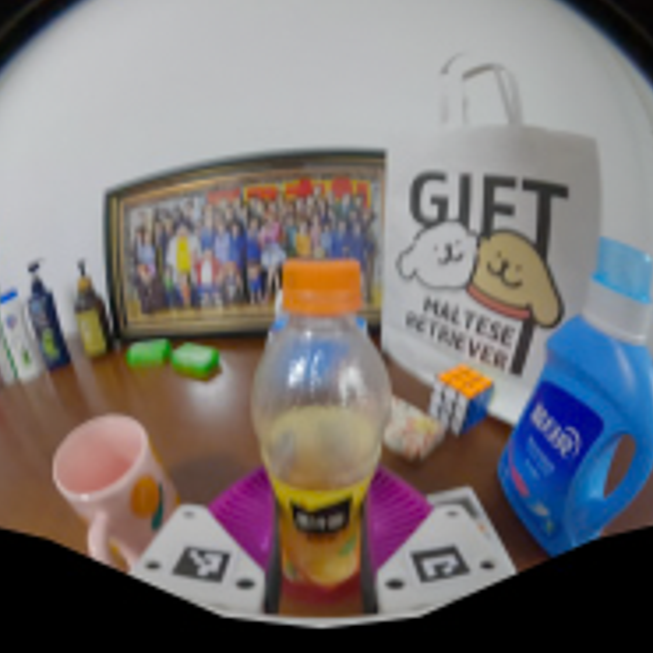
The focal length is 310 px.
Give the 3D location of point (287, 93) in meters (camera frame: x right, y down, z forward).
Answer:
(-0.074, -0.466, 0.474)

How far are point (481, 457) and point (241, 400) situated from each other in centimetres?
31.0

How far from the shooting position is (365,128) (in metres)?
0.51

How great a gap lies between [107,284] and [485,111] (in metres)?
0.89

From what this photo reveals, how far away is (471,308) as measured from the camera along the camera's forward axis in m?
0.34

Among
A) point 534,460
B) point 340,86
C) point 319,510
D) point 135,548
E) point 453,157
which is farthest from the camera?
point 340,86

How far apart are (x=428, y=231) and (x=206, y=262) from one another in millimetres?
400

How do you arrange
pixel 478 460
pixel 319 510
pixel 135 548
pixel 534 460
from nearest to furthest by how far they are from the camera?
pixel 319 510 < pixel 135 548 < pixel 534 460 < pixel 478 460

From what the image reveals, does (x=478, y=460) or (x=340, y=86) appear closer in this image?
(x=478, y=460)

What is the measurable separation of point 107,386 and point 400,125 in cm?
72.0

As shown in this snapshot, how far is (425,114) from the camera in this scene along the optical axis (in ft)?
1.59

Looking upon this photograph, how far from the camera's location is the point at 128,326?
0.57 metres

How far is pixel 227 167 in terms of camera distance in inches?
19.60

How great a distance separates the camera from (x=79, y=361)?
1.648ft

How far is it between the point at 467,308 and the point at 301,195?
0.35 metres

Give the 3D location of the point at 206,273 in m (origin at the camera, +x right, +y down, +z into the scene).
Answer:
(-0.228, -0.104, 0.552)

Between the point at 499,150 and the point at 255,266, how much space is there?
443mm

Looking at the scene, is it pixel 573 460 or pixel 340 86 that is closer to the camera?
pixel 573 460

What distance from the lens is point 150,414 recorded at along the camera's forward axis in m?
0.36

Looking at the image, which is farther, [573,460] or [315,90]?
[315,90]

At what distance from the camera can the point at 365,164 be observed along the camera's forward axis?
1.672 ft

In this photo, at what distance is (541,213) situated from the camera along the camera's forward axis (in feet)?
0.78

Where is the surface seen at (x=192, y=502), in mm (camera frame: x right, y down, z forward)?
(-127, 164, 235)
